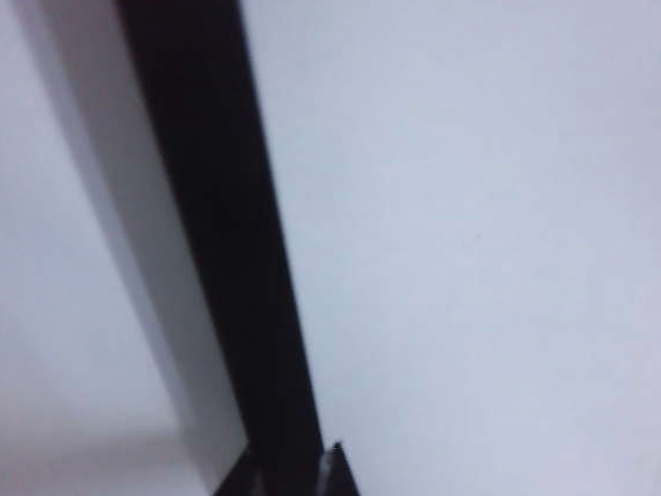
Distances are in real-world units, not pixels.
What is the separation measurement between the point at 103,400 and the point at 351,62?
0.087 meters

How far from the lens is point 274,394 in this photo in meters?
0.106

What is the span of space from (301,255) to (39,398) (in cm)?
6.5

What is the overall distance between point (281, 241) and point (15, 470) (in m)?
0.092

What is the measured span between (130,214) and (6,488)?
0.291 feet

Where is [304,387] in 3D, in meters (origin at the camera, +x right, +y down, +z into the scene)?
(-0.005, 0.028, 0.108)

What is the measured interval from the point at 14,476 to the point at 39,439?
0.018 m

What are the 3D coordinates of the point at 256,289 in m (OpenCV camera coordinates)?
(-0.013, 0.007, 0.095)

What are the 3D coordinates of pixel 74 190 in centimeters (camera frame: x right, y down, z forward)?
(-4.1, -0.9, 8.7)

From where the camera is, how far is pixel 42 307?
101 millimetres

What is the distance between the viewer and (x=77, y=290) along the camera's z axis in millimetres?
99

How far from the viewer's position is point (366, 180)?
9.3 centimetres

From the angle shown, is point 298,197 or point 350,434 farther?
point 350,434

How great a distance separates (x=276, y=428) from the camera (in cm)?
10.9

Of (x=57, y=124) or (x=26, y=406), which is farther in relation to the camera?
(x=26, y=406)

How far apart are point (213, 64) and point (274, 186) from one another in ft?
0.070

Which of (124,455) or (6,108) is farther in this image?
(124,455)

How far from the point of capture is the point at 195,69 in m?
0.080

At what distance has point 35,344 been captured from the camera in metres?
0.106

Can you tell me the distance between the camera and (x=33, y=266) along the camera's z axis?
0.095 metres

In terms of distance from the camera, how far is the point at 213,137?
0.084 m
